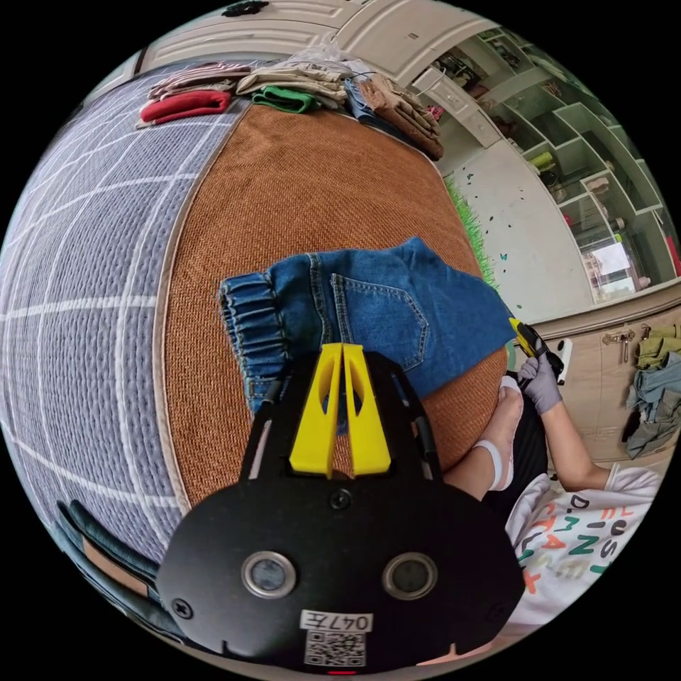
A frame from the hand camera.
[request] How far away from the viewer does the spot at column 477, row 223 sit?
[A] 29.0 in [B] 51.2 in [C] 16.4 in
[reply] B
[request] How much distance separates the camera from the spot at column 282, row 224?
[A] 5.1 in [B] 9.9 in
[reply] B
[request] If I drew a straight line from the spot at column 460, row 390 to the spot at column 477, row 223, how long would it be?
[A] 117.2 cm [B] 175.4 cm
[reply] B
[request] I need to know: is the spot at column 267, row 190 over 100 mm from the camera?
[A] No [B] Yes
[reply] B
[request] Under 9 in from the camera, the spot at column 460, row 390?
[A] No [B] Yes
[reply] A
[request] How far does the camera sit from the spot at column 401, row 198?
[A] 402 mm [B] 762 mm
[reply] A
